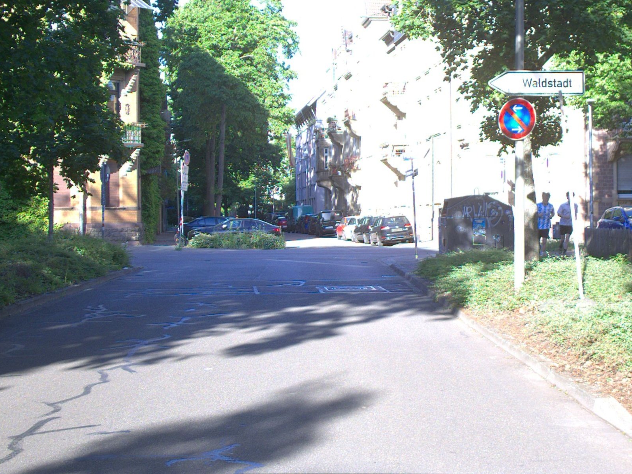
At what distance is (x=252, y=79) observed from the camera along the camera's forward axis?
259 ft

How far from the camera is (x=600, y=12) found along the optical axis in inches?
835

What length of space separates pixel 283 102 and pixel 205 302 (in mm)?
56186

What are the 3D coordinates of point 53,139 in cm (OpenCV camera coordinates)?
(-636, -234, 3278)

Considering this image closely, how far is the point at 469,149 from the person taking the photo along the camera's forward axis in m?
63.7

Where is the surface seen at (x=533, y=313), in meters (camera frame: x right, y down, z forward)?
(2.93, 1.02, 18.26)

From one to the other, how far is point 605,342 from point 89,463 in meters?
6.10

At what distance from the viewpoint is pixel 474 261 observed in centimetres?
2693

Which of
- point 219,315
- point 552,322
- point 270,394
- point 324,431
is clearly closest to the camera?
point 324,431

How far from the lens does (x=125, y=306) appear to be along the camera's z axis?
915 inches

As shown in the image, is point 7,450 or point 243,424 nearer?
point 7,450

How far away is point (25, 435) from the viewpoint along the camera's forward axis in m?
9.65

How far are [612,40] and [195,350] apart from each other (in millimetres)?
9346

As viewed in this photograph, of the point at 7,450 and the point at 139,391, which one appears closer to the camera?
the point at 7,450

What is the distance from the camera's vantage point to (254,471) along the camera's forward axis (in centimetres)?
841

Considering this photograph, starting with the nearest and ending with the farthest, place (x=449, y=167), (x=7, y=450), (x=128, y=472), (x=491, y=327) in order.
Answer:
1. (x=128, y=472)
2. (x=7, y=450)
3. (x=491, y=327)
4. (x=449, y=167)

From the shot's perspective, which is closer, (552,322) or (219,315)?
(552,322)

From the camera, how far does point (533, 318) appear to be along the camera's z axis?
58.9 ft

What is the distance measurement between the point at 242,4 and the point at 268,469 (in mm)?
72749

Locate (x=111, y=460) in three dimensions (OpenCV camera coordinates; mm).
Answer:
(-1301, 1412, 8610)

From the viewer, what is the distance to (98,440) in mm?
9217

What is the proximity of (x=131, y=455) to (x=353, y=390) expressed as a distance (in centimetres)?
363

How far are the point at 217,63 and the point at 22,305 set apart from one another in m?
57.5
